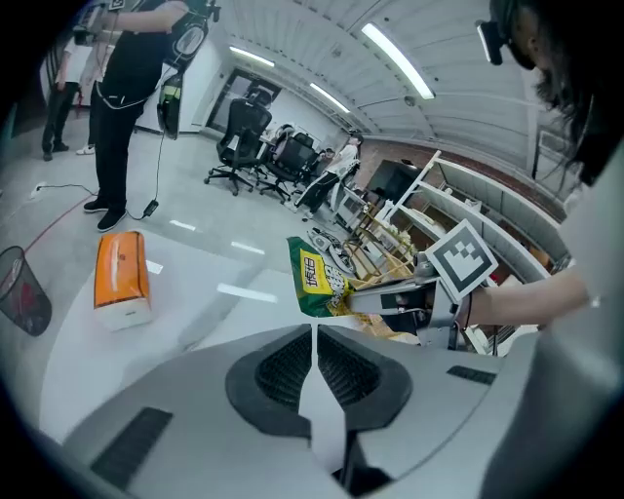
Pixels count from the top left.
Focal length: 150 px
which is nearer, the surface at (382,190) or the surface at (348,272) surface at (348,272)
How far is the surface at (355,188) from where the picture was taken? Answer in m. No need to be exact. 3.2
Does the surface at (306,240) appear deeper in the image than the surface at (363,199)? Write 1 for yes and 0 for no. 0
camera to the surface at (389,321) distance pls
Answer in m. No need to be exact. 0.2
how far away is the surface at (355,188) from the surface at (306,240)
Answer in m. No need to be exact. 2.2
